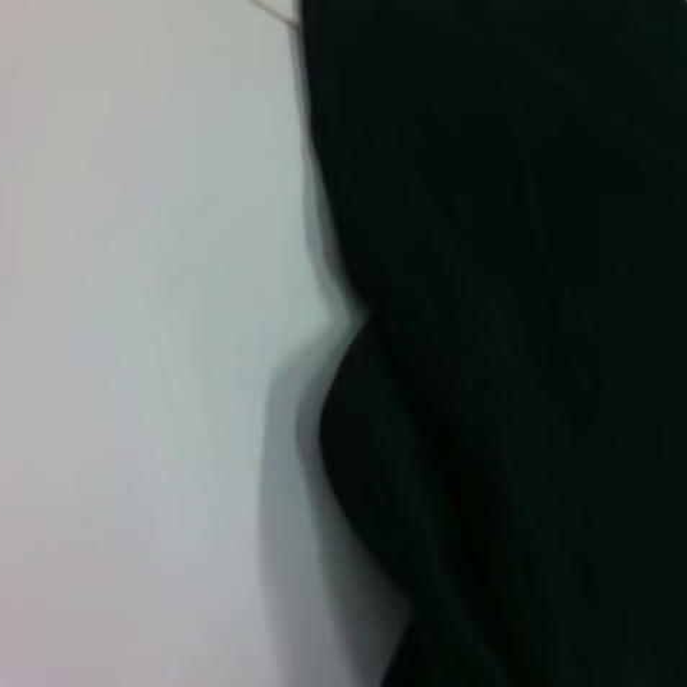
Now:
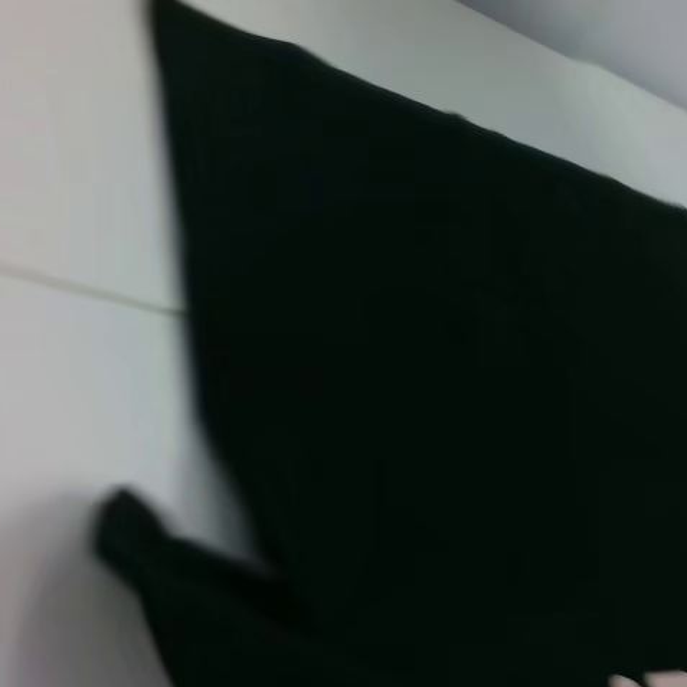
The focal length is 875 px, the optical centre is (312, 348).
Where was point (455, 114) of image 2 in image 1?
out of view
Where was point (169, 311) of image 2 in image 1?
[287, 22]
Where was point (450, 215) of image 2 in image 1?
[588, 24]
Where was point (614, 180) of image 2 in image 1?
out of view
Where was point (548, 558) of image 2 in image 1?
[653, 387]
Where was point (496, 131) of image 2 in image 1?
out of view
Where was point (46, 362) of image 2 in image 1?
[151, 28]
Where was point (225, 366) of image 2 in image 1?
[343, 96]
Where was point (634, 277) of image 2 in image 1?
out of view
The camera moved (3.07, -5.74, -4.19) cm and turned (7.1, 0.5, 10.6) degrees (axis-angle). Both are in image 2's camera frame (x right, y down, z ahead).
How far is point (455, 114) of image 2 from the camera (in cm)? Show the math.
In image 1: out of view, so can't triangulate
Depth by eye ≈ 65.8 cm
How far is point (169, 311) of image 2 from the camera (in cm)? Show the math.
In image 1: (287, 22)
Lens distortion: small
Without the rotation = (287, 22) rotated by (-7.1, -0.5, -10.6) degrees = (233, 150)
Shift in y = 150 - 311 = -161 px
Pixels from centre = 150 - 348 = -198 px
Depth = (focal length × move down - pixels from centre × move ahead) / shift = (875 × (-5.74) - (-198) × (-4.19)) / (-161) = (-5022.5 - 829.62) / (-161) = -5852.12 / (-161) = 36.3 cm
